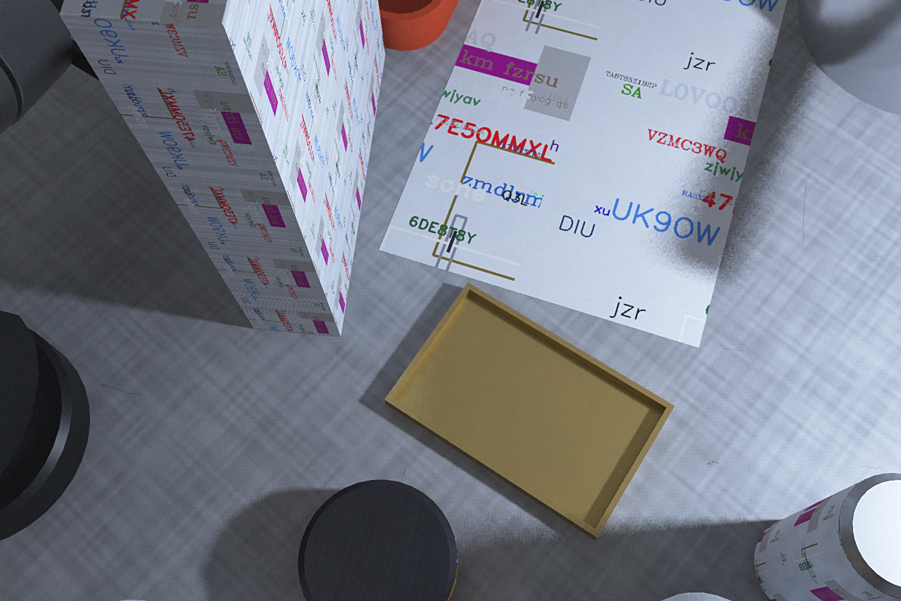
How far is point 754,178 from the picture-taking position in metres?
0.601

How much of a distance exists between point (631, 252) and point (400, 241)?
0.149 m

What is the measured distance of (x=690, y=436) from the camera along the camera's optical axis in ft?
1.759

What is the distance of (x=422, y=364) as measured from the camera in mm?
553

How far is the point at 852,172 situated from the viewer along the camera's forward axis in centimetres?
60.1

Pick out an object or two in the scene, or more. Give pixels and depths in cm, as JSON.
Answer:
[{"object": "box", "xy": [252, 134], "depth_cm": 35.2}]

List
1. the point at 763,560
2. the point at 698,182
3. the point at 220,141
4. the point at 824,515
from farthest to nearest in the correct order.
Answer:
the point at 698,182
the point at 763,560
the point at 824,515
the point at 220,141

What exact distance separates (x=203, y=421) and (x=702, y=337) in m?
0.308

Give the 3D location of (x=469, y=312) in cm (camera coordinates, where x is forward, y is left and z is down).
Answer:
(56.5, -1.2, 0.8)

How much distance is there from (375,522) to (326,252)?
14.8cm

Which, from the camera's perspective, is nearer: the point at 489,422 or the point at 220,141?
the point at 220,141

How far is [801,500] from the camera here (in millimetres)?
521

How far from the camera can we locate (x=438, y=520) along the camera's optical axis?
1.593 feet

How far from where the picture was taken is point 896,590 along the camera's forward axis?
0.376 metres

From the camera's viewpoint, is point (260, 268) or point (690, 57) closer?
point (260, 268)

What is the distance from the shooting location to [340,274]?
0.542 meters

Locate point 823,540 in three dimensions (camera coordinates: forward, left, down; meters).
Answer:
(0.406, -0.167, 0.107)

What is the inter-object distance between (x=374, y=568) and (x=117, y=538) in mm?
157
